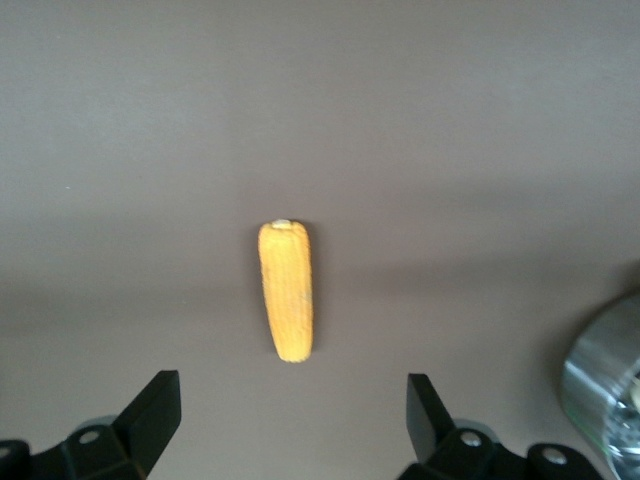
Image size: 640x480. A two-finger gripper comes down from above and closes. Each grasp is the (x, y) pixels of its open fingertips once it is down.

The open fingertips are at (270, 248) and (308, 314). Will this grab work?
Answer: No

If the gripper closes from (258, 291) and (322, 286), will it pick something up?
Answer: Yes

